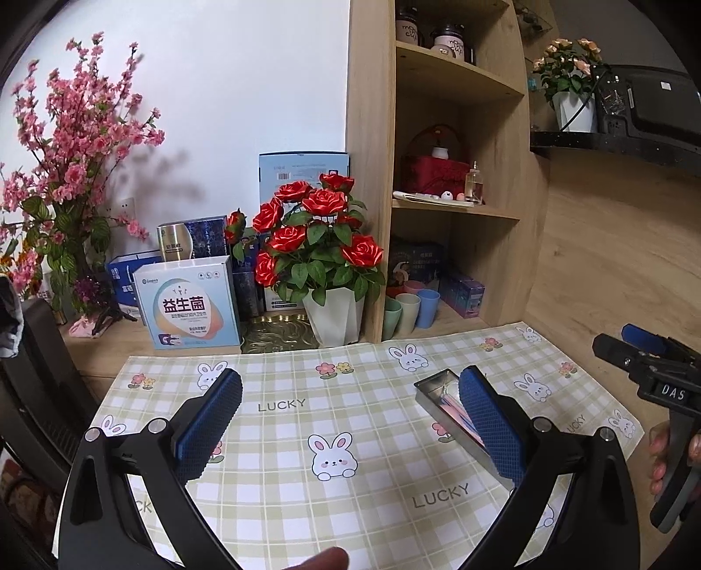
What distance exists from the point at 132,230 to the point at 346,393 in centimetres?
78.6

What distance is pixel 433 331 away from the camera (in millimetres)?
783

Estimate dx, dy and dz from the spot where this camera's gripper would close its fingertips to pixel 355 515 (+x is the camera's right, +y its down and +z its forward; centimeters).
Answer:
(1.0, 27.3, 14.6)

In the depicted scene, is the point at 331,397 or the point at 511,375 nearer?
the point at 331,397

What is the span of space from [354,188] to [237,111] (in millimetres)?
478

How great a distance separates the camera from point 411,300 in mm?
766

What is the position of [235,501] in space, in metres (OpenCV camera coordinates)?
(-0.163, 0.302, 0.276)

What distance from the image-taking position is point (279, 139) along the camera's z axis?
0.751 m

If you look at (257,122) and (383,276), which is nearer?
(383,276)

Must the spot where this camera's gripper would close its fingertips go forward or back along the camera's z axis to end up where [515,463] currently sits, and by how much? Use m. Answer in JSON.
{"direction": "back", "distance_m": 0.071}

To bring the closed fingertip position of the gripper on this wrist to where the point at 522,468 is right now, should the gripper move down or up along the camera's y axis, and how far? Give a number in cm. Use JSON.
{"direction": "down", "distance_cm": 1.9}

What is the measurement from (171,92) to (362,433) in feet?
3.700

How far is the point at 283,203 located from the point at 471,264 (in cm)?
68.1

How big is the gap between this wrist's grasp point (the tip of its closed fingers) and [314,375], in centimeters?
46.0

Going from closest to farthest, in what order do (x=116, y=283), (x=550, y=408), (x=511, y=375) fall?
(x=550, y=408)
(x=511, y=375)
(x=116, y=283)

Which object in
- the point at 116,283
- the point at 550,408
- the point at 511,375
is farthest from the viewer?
the point at 116,283

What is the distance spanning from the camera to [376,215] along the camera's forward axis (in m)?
0.582

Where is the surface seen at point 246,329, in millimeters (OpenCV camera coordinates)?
(-302, 113, 755)

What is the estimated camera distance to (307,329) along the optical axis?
778 mm

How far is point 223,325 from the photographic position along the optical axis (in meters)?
0.655

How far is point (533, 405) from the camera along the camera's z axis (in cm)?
44.3

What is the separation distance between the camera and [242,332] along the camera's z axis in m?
0.730

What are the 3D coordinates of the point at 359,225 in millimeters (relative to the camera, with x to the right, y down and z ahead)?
(29, -164, 652)

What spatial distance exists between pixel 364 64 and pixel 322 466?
0.898m

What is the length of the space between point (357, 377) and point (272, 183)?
0.587 meters

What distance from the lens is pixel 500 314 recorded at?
0.756m

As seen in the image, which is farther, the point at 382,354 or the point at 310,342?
the point at 310,342
